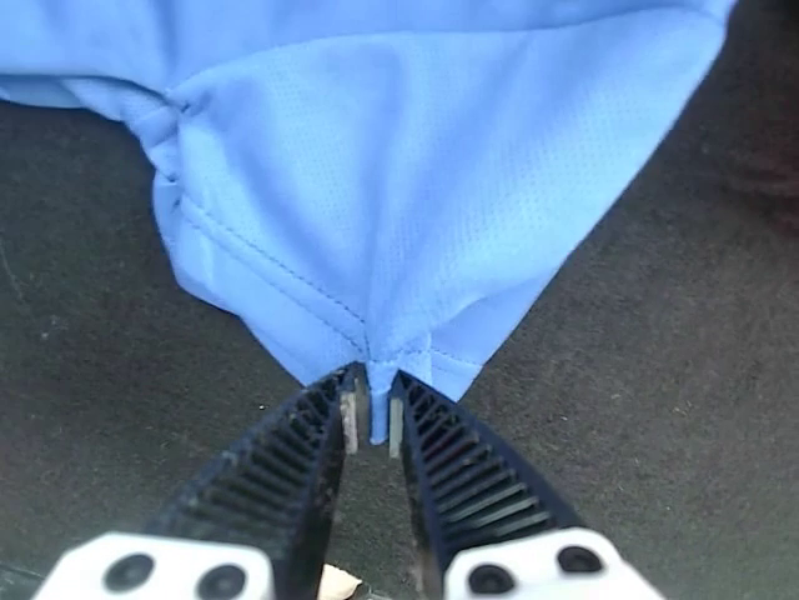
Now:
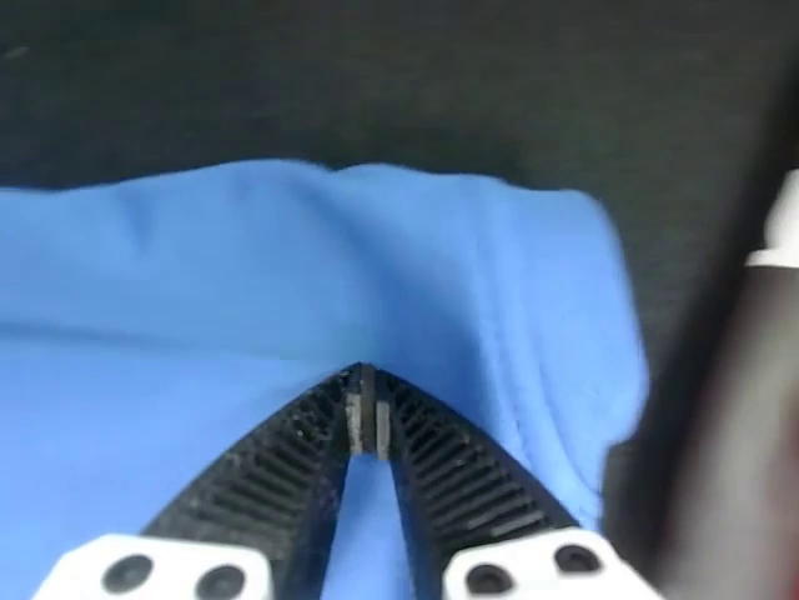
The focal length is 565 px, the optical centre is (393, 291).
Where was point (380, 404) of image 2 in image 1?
moved
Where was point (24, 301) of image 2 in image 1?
out of view
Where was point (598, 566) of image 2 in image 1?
on the gripper
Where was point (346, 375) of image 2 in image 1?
moved
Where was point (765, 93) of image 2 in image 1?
out of view
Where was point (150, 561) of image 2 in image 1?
on the gripper
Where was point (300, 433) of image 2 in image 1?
on the gripper
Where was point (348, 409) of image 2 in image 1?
moved
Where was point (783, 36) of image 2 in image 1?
out of view
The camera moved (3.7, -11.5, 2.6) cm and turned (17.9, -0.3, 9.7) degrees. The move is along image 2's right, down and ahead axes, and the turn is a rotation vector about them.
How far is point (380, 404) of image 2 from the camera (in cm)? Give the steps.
Same point in image 1: it moved, so can't triangulate
Estimated depth ≈ 12.0 cm
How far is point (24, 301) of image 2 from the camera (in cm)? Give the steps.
Same point in image 1: out of view, so can't triangulate
Estimated depth ≈ 13.0 cm
